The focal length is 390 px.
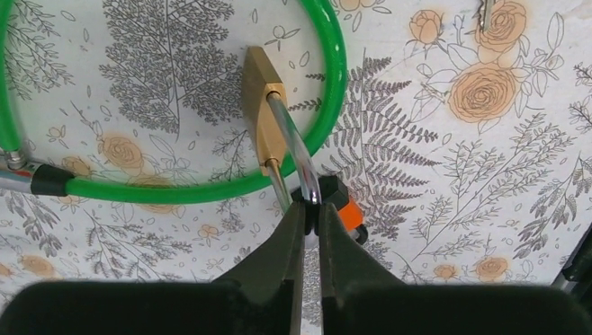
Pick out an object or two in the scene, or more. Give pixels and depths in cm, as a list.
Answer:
- brass padlock [264, 105]: 17.9 cm

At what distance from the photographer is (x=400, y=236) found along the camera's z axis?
307mm

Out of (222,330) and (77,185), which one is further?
(77,185)

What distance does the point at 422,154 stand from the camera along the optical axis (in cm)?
25.5

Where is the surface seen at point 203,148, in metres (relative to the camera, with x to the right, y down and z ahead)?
(-0.062, -0.013, 0.264)

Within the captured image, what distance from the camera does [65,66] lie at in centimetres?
23.3

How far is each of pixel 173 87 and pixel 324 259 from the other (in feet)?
0.595

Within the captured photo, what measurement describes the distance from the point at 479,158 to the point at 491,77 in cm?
6.0

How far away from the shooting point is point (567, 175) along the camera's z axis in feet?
0.842

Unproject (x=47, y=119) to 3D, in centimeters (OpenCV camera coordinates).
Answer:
(-16.1, -3.2, 25.8)

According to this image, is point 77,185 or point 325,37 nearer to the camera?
point 325,37

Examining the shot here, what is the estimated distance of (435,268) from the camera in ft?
1.080

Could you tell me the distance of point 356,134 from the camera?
248 mm

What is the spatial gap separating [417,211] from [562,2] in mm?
162

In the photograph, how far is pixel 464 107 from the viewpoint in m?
0.230

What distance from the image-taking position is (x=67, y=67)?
9.19 inches

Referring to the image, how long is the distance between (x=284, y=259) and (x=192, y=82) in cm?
17.1
